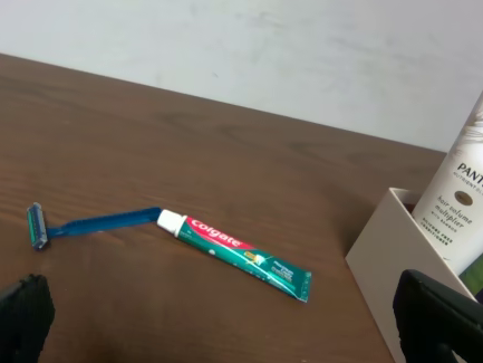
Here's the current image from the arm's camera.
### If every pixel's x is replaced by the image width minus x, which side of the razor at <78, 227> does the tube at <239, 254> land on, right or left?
Left.

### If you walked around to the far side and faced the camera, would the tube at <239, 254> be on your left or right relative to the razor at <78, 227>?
Left.

